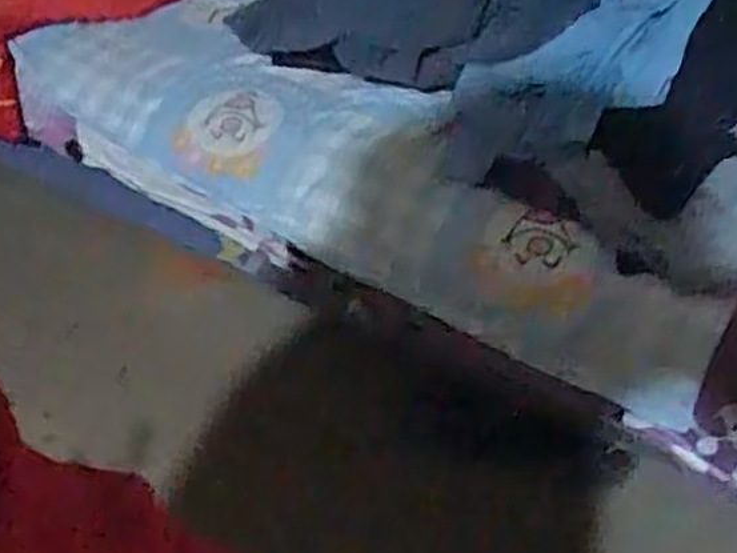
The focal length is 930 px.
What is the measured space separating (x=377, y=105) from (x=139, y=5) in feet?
1.099

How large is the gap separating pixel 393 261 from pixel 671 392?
9.83 inches

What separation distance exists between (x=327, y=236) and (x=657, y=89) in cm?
29.8

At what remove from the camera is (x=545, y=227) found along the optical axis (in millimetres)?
731

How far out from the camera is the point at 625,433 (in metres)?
0.763

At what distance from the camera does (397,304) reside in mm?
832

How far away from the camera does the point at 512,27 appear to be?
85.7 centimetres

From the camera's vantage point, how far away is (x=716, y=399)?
689 millimetres

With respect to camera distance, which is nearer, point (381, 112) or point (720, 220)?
point (720, 220)

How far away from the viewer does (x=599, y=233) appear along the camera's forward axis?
70.9 cm

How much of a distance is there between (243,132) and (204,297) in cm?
59.7

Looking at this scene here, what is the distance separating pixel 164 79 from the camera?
872 mm

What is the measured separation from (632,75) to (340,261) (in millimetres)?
290

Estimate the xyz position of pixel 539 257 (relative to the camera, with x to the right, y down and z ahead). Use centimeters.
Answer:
(13.4, -1.4, 73.8)

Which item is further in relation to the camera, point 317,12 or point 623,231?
point 317,12

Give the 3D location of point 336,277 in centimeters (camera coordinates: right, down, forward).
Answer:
(-2.9, 0.2, 84.2)

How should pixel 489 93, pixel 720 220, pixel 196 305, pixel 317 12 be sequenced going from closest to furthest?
pixel 720 220, pixel 489 93, pixel 317 12, pixel 196 305

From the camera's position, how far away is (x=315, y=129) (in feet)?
2.771

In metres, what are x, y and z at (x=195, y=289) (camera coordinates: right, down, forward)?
(-0.263, 0.021, 1.416)

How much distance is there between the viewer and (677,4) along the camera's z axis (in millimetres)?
769

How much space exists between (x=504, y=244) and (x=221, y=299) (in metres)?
0.735

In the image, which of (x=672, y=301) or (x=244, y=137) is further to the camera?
(x=244, y=137)

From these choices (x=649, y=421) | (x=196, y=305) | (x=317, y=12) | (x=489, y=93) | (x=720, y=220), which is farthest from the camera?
(x=196, y=305)
